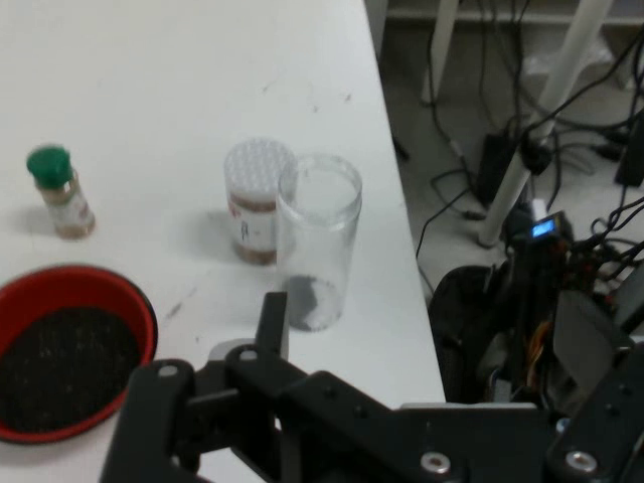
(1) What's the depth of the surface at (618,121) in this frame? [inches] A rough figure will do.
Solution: Approx. 64 in
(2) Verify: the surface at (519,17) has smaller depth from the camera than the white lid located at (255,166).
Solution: No
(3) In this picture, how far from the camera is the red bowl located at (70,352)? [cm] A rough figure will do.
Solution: Approx. 50 cm
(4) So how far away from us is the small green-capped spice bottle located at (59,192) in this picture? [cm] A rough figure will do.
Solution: Approx. 56 cm
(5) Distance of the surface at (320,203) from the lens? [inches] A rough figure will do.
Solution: Approx. 18 in
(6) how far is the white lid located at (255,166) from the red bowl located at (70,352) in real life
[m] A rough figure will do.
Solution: Approx. 0.22 m
